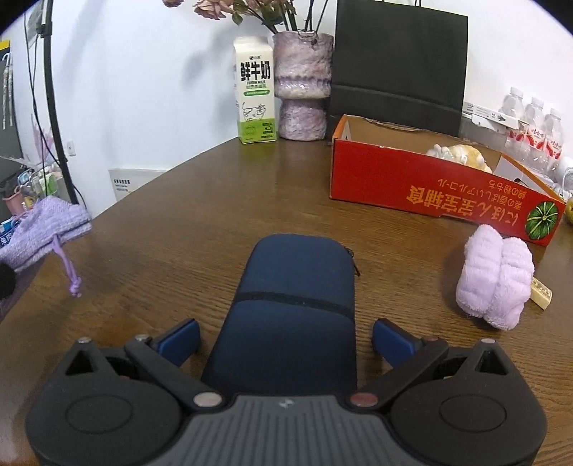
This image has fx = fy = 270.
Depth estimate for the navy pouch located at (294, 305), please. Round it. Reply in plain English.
Maybe 0.14 m.
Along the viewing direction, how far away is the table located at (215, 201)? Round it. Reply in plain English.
Around 0.30 m.
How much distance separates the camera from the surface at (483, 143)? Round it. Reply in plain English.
Maybe 0.38 m.
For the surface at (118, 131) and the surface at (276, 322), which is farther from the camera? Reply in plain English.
The more distant is the surface at (118, 131).
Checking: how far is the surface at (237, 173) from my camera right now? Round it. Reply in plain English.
I'd say 0.37 m.
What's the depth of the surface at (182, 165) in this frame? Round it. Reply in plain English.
Maybe 0.41 m.
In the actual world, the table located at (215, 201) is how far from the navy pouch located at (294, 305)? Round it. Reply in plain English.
Estimated: 0.20 m.
